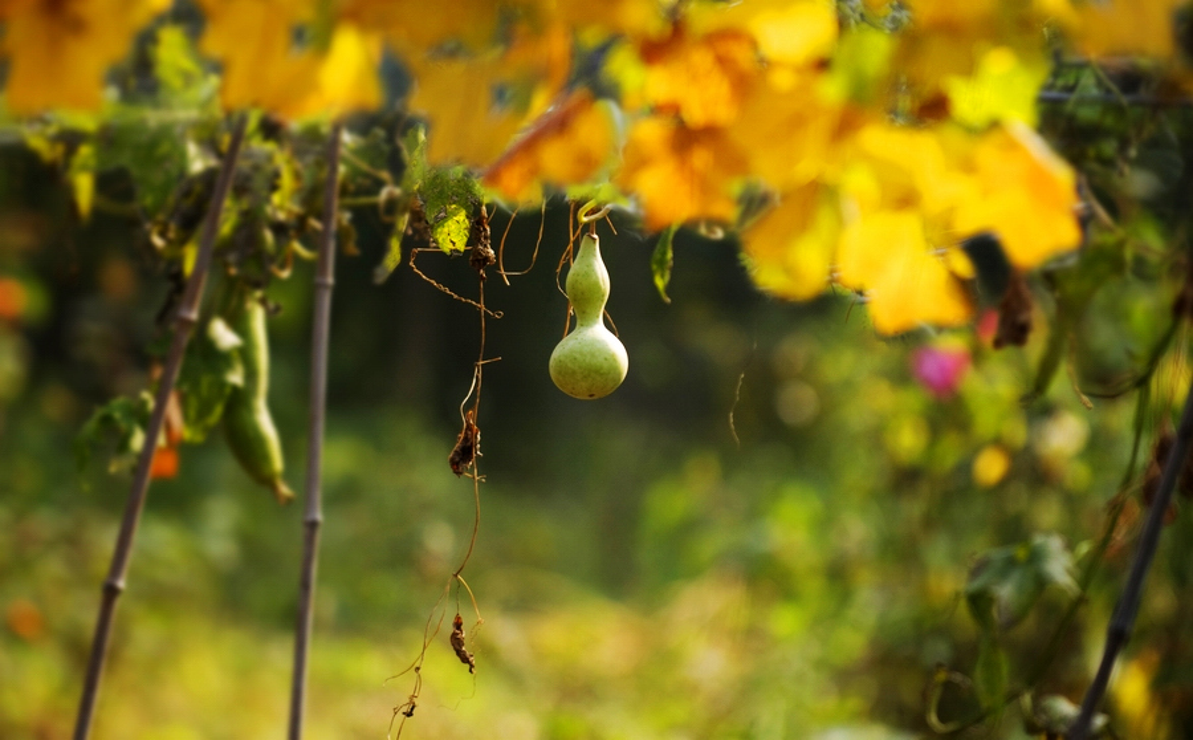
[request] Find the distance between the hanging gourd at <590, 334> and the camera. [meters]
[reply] approx. 1.126 m
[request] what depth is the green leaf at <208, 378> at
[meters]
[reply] approx. 1.396 m
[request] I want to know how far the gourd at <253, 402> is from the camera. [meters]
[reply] approx. 1.424 m
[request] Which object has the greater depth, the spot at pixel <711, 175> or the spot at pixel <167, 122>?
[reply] the spot at pixel <167, 122>
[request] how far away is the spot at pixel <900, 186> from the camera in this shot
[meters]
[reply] approx. 0.866 m
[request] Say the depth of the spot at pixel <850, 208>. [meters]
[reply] approx. 0.903 m
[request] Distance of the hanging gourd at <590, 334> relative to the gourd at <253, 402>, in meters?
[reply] approx. 0.435 m
